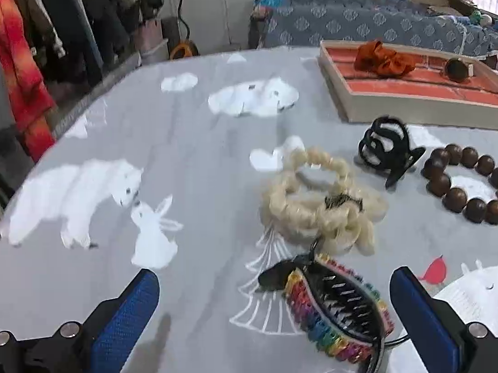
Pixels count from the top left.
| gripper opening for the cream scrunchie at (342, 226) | 7 cm. |
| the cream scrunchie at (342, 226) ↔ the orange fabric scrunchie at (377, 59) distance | 32 cm. |
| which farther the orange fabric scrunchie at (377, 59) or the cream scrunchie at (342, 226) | The orange fabric scrunchie. |
